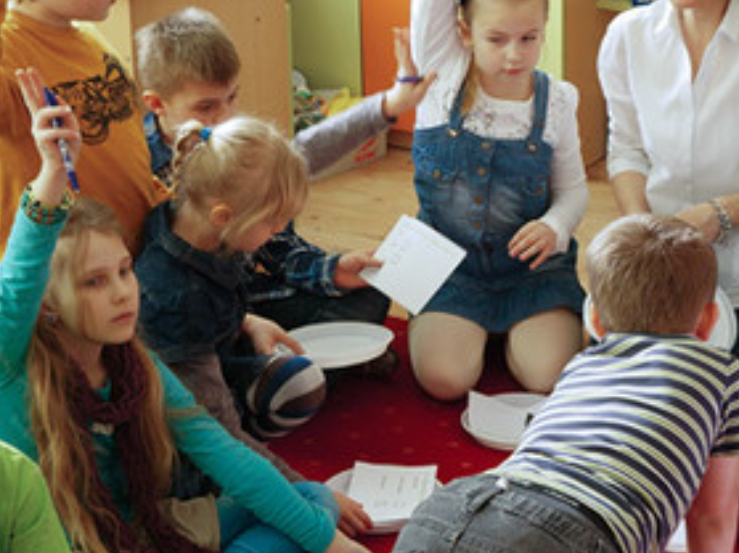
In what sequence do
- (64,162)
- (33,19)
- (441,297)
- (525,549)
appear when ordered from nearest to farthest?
(525,549) < (64,162) < (33,19) < (441,297)

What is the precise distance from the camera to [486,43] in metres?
3.15

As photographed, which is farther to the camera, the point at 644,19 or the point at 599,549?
the point at 644,19

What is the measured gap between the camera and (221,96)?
3016 millimetres

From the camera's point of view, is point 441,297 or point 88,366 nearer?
point 88,366

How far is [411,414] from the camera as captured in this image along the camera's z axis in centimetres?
331

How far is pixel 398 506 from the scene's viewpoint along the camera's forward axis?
2.87 metres

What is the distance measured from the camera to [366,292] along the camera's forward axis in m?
3.52

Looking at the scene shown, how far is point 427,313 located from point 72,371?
114 cm

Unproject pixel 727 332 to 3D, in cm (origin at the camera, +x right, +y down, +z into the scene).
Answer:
(60, 9, 287)

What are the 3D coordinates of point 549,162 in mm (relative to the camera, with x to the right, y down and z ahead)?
(338, -214, 3256)

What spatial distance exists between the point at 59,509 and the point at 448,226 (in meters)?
1.19

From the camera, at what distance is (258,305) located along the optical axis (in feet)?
11.3

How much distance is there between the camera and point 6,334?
90.9 inches

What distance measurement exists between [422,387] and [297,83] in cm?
178

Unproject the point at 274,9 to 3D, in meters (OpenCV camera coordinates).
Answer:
(-0.22, -0.62, 4.07)

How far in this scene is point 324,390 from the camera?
3.22 meters

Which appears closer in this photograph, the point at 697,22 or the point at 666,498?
the point at 666,498

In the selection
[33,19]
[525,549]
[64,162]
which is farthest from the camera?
[33,19]

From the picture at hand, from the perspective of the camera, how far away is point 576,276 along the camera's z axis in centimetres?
340

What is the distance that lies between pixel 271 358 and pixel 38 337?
842 mm

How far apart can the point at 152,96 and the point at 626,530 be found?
1372 millimetres

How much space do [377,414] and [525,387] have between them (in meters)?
0.29
